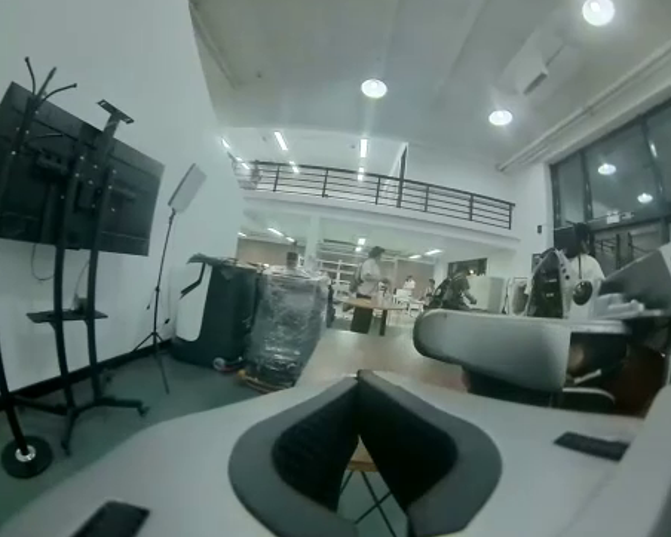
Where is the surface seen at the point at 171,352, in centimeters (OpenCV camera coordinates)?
(-160.4, 80.9, 186.8)

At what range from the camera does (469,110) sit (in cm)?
400.5

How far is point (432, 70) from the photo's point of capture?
11.332 feet

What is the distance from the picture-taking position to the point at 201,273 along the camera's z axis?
1.906m

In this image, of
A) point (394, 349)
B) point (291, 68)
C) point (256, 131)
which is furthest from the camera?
point (256, 131)

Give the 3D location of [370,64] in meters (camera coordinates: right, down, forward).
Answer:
(0.645, -4.275, 3.667)

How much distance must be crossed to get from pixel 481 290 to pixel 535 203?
2.712 metres

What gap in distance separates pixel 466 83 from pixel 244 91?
5209 millimetres

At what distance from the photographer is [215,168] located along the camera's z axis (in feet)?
8.053

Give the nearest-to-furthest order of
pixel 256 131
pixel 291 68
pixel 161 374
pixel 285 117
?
pixel 161 374, pixel 291 68, pixel 285 117, pixel 256 131

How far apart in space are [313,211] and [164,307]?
3.675 meters

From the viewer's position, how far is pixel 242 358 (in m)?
2.034

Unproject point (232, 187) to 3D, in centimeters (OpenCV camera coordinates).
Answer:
(-147.3, -114.0, 295.8)

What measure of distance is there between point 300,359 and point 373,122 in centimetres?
559.5

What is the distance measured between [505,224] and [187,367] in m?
7.208

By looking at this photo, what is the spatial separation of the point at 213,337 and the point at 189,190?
1.274 m

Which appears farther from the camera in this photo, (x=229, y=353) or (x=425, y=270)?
(x=425, y=270)

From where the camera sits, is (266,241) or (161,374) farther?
(266,241)

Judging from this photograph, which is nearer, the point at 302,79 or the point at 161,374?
the point at 161,374

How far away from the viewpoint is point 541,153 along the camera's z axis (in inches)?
150.41

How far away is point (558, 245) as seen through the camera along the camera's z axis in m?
3.840

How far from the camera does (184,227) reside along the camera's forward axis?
2123 mm

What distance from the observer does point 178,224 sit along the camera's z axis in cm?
202.2
